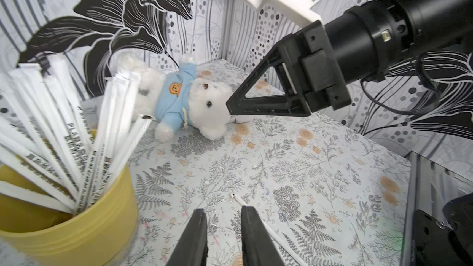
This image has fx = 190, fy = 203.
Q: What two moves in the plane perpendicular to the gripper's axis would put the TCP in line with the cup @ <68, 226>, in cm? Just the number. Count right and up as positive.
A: -12.9, -6.5
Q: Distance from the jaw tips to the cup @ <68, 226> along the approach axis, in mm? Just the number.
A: 36
